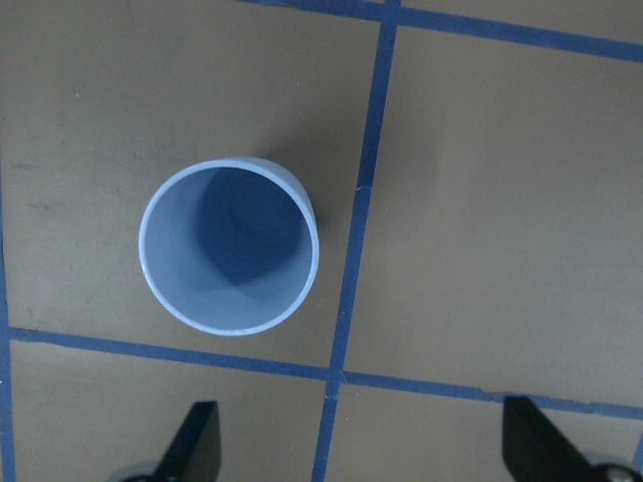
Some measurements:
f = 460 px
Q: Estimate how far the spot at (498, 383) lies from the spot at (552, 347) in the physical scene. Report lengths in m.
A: It comes to 0.044 m.
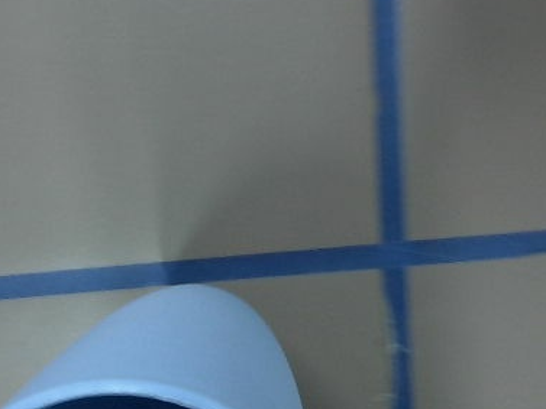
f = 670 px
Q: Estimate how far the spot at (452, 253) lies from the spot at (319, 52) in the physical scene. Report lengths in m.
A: It comes to 0.099 m.
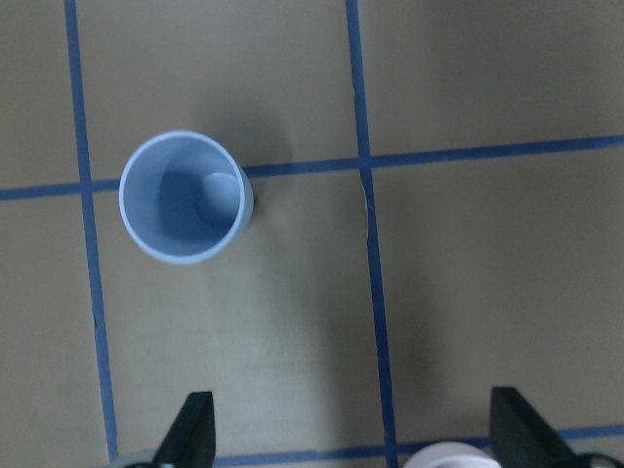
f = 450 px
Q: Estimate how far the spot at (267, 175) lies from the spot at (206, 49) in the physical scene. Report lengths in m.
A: It comes to 0.115 m.
